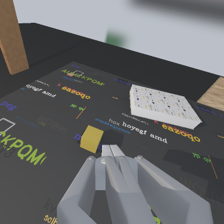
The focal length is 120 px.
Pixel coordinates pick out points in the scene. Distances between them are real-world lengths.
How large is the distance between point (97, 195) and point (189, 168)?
214 mm

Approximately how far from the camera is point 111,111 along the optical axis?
35.5 centimetres

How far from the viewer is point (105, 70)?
7.779 ft

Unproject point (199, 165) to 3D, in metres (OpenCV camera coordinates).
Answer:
(0.199, 0.124, 0.293)

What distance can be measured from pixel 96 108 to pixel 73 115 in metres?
0.077

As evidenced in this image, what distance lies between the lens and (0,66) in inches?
63.35

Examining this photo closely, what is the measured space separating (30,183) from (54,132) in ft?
0.341

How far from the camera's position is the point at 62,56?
7.998 ft

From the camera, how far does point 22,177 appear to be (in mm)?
175

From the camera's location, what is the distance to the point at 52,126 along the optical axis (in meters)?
0.260

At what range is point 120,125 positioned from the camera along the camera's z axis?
322 millimetres

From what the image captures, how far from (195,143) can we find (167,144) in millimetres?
88

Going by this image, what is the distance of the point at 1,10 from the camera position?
115.1 cm

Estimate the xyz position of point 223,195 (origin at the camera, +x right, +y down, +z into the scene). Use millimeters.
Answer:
(215, 163, 256)

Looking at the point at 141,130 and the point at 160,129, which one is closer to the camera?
the point at 141,130

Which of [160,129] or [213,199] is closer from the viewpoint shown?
[213,199]
